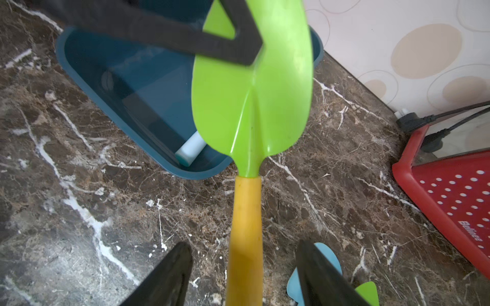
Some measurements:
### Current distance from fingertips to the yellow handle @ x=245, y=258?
About 5 mm

